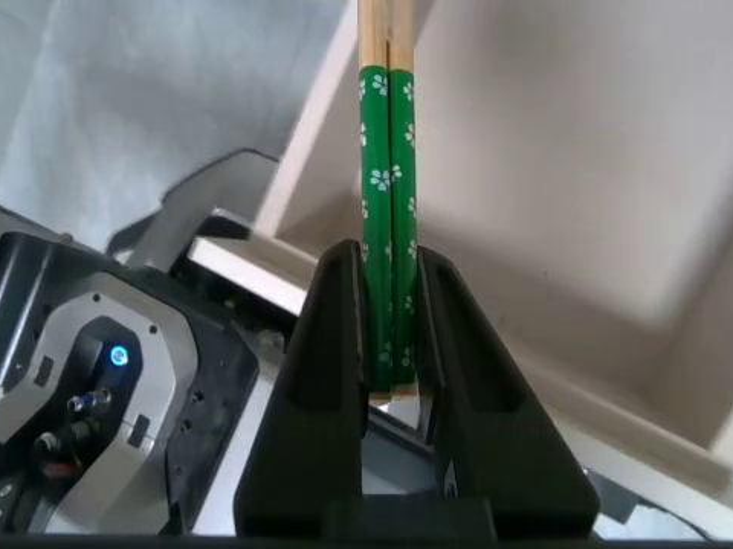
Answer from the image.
distance the surface at 286,32 and the surface at 339,173
Report lengths in millimeters. -> About 544mm apart.
Estimate the distance that separates the surface at 41,215 and the surface at 730,267. Report lengths in millimeters. -> The distance is about 1233mm.
Which has more distance from the camera: the surface at 41,215 or the surface at 720,205? -> The surface at 41,215 lies farther out.
